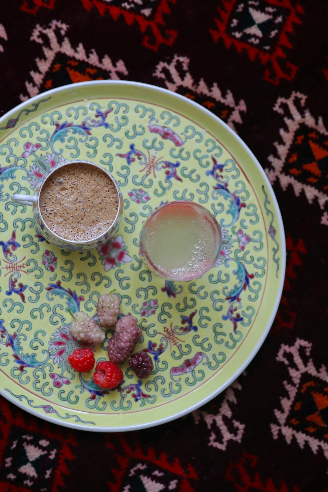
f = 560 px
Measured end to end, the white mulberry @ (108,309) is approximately 1 in.
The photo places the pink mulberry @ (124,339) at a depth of 16 in.
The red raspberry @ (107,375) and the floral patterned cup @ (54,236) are 4 in apart.
